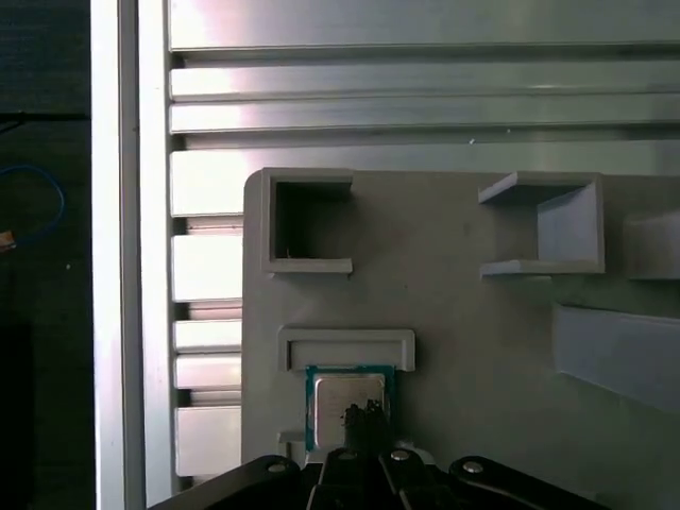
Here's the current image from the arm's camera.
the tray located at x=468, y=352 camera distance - 19.1 cm
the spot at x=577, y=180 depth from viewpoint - 15.6 cm
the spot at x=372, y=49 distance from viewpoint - 20.2 cm
